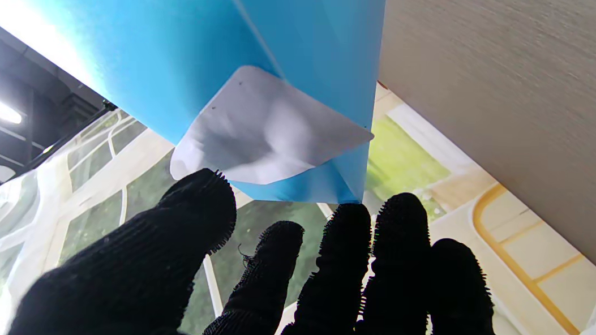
(1) What's the straight distance from the surface at (526, 22) over to the surface at (503, 257)? Round it.
Solution: 25 cm
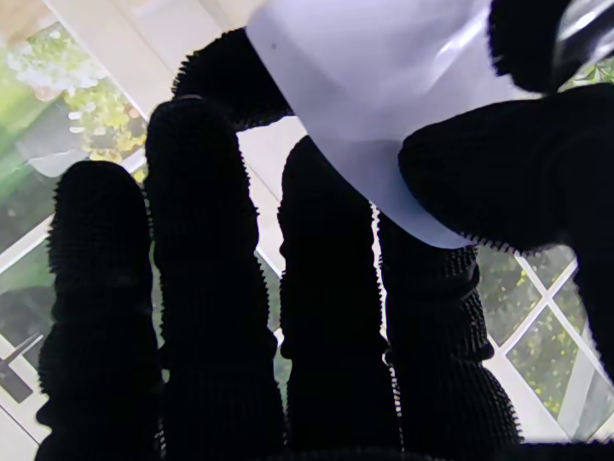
(2) What's the straight distance from the surface at (72, 432) over to the surface at (491, 404)? Round it.
Solution: 8 cm
